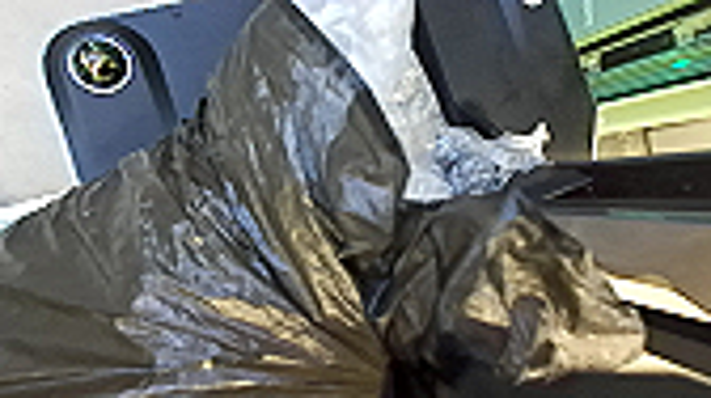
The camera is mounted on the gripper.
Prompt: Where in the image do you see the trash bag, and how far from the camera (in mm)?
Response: (243, 256), 128 millimeters

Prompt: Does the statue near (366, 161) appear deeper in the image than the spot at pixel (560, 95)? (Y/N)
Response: I can't see the statue here.

